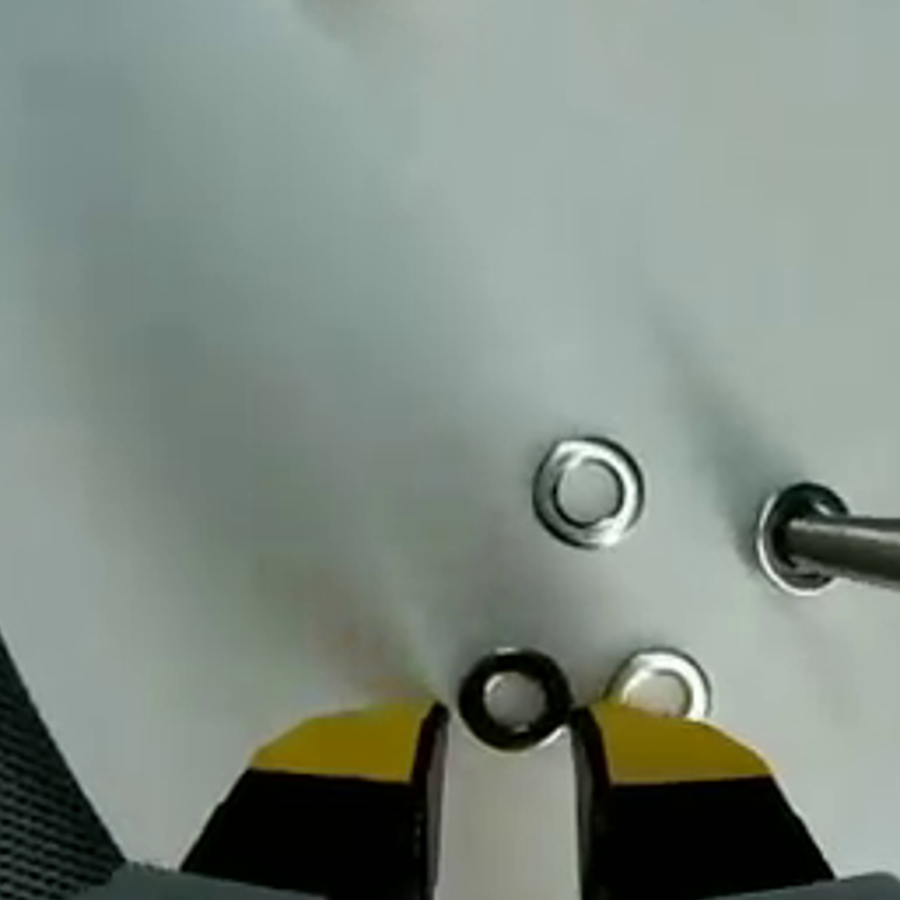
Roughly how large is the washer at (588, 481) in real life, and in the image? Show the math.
Physical size ≈ 1.9 cm
Endpoints: (588, 439), (588, 548)
Apparent size = 548 - 439 = 109 px
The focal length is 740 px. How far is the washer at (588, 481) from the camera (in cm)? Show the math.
Depth = focal length · physical size / apparent size = 740 · 1.9 / 109 = 12.9 cm
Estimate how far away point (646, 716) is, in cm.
9.9
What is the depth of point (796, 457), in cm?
12.8
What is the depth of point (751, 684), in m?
0.122
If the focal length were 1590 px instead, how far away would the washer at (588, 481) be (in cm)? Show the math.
Depth = focal length · physical size / apparent size = 1590 · 1.9 / 109 = 27.7 cm
